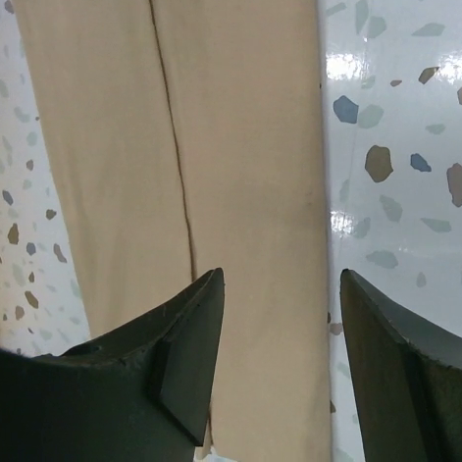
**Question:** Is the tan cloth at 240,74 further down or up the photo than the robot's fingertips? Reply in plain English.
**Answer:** The tan cloth at 240,74 is further up in the photo.

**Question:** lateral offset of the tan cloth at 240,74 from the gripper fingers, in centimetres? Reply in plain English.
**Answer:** Roughly 2.4 centimeters to the left for the tan cloth at 240,74.

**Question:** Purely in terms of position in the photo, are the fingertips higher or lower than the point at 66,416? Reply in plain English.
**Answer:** In the photo, the fingertips appear higher than the point at 66,416.

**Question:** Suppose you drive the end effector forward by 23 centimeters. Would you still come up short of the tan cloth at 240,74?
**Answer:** no

